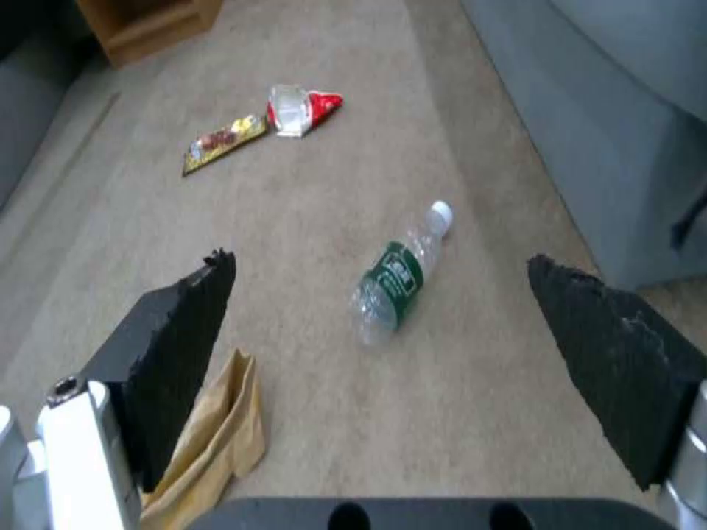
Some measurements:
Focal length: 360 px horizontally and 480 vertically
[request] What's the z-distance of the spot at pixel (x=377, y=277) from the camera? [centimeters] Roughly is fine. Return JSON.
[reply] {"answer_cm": 41}
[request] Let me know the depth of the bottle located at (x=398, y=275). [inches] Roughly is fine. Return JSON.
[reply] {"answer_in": 16}
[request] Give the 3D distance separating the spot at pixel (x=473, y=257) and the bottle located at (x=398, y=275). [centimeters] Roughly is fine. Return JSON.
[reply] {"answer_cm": 12}
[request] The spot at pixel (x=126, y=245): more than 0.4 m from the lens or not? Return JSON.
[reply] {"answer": true}
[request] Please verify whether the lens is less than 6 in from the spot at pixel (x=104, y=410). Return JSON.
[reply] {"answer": true}
